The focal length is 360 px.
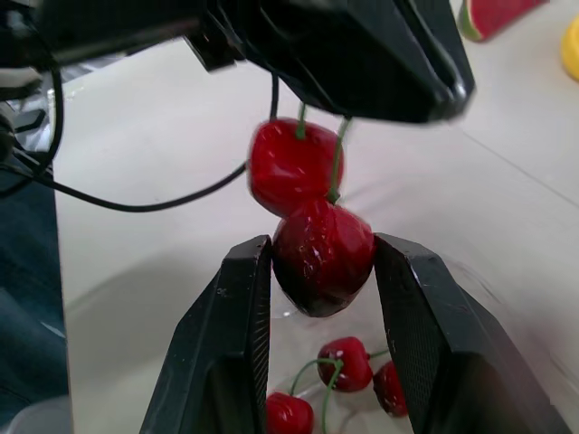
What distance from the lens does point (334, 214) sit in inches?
3.40

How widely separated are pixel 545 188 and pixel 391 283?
25.8 centimetres

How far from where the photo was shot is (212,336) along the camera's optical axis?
0.201 feet

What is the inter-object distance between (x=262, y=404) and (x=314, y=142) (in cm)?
6.1

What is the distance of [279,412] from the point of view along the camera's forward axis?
19.1 centimetres

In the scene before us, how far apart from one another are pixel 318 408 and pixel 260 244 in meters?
0.16

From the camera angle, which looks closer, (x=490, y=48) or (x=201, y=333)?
(x=201, y=333)

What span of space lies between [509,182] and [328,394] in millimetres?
218

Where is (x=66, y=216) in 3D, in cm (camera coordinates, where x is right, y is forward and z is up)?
(-22.9, 36.5, 0.1)

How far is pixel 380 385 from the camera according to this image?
19.6cm

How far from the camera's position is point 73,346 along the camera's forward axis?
272 mm

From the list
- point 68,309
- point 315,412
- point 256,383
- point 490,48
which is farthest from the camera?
point 490,48

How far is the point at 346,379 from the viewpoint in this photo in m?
0.20

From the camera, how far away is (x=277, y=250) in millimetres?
91

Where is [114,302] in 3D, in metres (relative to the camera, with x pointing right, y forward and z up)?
(-0.143, 0.290, -0.070)

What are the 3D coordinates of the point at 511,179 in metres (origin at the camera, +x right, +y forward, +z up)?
(0.181, 0.284, 0.031)

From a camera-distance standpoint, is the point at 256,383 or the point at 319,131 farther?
the point at 319,131

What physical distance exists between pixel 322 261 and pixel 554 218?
25.4 cm

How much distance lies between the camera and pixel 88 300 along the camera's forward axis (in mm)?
297

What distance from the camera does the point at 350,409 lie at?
0.21 metres

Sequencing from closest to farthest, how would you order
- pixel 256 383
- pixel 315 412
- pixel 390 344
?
pixel 256 383
pixel 390 344
pixel 315 412

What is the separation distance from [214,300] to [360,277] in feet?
0.12
